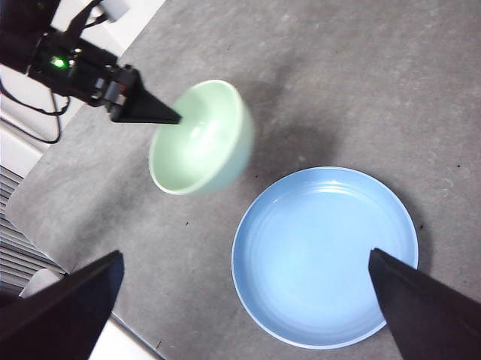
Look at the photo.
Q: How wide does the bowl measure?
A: 0.134 meters
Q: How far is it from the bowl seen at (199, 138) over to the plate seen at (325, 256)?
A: 0.209 meters
